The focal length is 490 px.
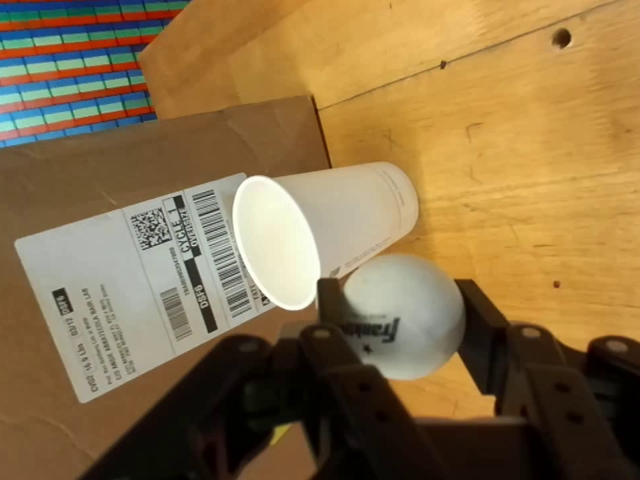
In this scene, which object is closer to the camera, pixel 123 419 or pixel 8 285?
pixel 8 285

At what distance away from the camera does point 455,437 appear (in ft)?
0.301

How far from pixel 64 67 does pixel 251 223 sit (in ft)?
2.195

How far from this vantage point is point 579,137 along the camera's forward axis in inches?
9.81

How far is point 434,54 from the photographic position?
0.298 metres

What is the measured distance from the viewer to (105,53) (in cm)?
84.4

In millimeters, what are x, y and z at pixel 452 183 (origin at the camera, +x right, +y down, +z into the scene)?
(85, -36, 318)

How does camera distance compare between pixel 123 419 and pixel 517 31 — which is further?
pixel 123 419

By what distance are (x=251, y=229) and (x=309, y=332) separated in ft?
0.702

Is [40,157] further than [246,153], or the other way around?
[246,153]

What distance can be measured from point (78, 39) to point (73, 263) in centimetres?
69.5

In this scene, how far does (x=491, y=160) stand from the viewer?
291mm

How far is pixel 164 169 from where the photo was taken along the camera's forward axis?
0.315 m

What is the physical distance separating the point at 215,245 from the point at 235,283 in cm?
3.1

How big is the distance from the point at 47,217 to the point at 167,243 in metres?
0.070

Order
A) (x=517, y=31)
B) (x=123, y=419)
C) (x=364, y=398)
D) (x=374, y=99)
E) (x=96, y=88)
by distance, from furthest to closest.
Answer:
(x=96, y=88) → (x=374, y=99) → (x=123, y=419) → (x=517, y=31) → (x=364, y=398)

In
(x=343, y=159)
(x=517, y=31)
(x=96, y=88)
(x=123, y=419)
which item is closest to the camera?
(x=517, y=31)

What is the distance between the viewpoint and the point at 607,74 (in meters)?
0.231

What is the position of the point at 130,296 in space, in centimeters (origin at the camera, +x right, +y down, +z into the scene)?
(-11.7, 3.5, 29.9)

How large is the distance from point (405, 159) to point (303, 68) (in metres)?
0.121

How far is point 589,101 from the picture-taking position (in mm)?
241

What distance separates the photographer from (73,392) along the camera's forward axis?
279 millimetres

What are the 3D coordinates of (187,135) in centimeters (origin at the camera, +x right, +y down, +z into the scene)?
(-8.9, -7.1, 32.8)
